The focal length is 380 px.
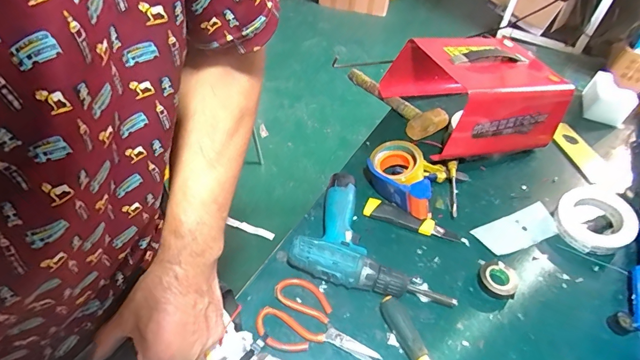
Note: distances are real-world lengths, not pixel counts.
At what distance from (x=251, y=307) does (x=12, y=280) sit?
40.3 cm

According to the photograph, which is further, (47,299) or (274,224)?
(274,224)

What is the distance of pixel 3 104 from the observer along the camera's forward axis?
162mm

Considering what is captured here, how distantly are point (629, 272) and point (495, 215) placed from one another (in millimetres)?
228

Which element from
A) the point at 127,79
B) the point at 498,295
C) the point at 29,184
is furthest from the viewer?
the point at 498,295

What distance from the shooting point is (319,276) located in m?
0.59

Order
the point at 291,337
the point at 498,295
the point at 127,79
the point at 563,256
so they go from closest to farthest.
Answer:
the point at 127,79 → the point at 291,337 → the point at 498,295 → the point at 563,256

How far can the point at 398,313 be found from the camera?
55.3 centimetres

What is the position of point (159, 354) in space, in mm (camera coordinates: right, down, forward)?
(-139, 150, 329)

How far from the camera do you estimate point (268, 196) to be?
165.0 centimetres

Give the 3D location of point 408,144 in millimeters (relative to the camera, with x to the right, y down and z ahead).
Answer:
(168, -67, 726)

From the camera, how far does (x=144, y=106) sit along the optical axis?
24.7 cm

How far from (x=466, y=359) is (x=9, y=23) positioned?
0.61 metres

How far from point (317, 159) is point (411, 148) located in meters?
1.12

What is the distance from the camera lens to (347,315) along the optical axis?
1.892 ft

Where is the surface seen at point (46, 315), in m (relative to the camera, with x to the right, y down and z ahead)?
(-0.184, 0.091, 0.256)

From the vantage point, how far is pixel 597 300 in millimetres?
623

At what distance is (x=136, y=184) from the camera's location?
0.909 ft

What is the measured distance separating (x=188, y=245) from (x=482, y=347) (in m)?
0.45

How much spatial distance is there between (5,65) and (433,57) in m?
0.73

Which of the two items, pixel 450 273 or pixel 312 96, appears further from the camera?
pixel 312 96

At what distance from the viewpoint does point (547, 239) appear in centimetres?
69.8

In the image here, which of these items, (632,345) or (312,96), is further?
(312,96)
